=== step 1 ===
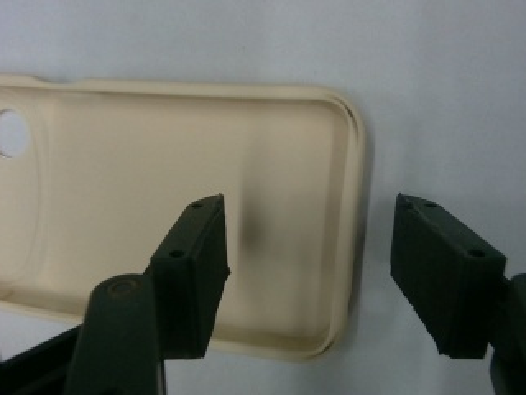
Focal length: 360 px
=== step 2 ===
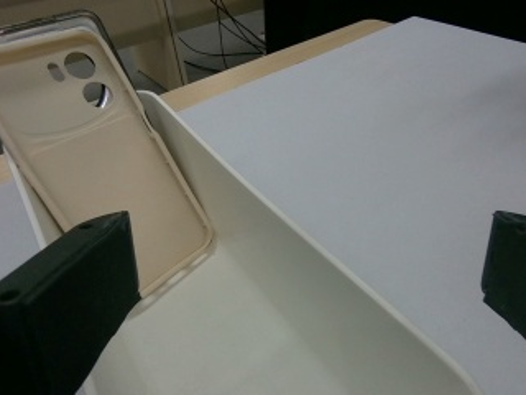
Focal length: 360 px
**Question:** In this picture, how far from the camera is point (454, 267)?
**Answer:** About 245 mm

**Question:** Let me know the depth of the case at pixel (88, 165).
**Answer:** About 233 mm

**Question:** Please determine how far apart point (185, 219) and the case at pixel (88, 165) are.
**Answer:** About 72 mm

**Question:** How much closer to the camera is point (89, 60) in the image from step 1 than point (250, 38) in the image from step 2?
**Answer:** 1828 mm

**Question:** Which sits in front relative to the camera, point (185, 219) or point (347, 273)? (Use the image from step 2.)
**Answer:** Point (347, 273)

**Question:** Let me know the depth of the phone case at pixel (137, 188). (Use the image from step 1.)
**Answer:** About 129 mm

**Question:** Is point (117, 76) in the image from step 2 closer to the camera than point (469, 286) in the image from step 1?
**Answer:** No

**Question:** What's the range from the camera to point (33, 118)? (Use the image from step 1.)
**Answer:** About 138 mm

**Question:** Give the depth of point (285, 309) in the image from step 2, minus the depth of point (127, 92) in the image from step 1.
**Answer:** 87 mm

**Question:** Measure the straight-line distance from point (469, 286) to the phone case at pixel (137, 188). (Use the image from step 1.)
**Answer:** About 107 mm

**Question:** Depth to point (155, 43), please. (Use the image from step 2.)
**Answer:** About 1759 mm

